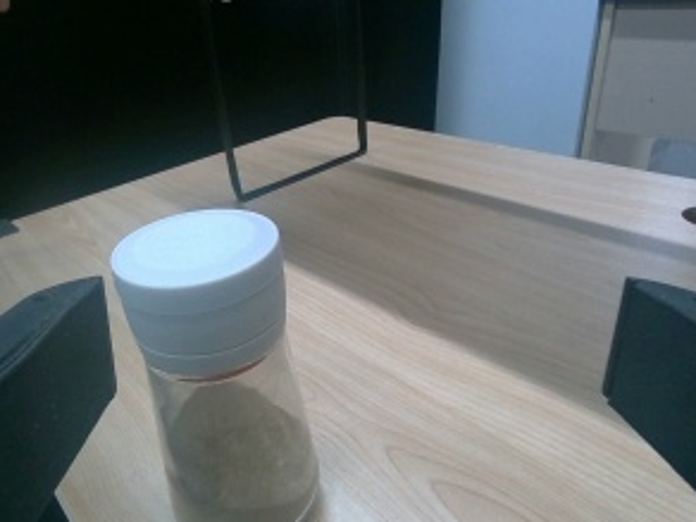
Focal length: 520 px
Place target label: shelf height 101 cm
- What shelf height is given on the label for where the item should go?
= 101 cm
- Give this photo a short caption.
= White-capped shaker jar between gripper fingers
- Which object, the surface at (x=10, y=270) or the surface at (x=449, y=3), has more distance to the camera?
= surface at (x=449, y=3)
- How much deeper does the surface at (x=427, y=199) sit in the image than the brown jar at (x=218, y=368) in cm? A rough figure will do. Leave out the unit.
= 45
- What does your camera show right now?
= A clear container with a white lid and pale brown contents stands on a light wood table, with dark gripper fingers at either side.
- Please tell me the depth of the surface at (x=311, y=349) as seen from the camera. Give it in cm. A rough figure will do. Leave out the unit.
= 38
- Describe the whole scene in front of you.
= A clear jar with a white cap and pale brown contents stands on a light wood-grain table, between two dark gripper fingers. Behind it, a thin dark metal frame rests on the tabletop and shadows stretch across the wood. The background is mostly black on the left, with a pale bluish-white surface towards the right.
